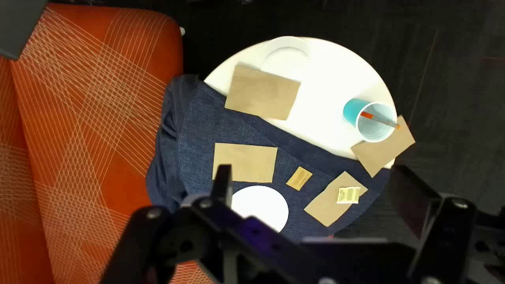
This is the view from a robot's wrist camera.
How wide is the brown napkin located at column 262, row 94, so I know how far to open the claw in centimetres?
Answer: 10.6
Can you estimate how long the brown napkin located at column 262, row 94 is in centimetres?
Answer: 16.3
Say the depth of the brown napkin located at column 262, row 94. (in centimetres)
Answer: 70.9
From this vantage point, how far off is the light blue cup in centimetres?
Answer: 68.4
